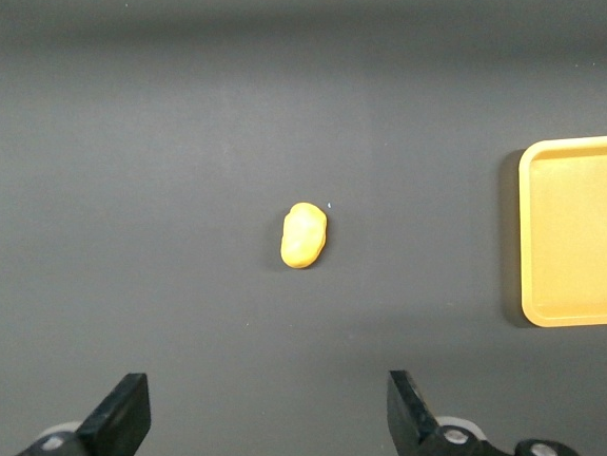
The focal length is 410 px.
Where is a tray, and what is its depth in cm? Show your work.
Position in the image: (573, 181)
Endpoints: (574, 139), (574, 324)
Span in pixels = 324 − 139 = 185 px
Actual span ≈ 26.0 cm
Distance = focal length × actual span ÷ span in pixels = 410 × 26.0 ÷ 185 = 57.6 cm
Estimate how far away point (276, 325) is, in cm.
63.1
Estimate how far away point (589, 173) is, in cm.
57.9
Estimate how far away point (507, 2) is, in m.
0.573
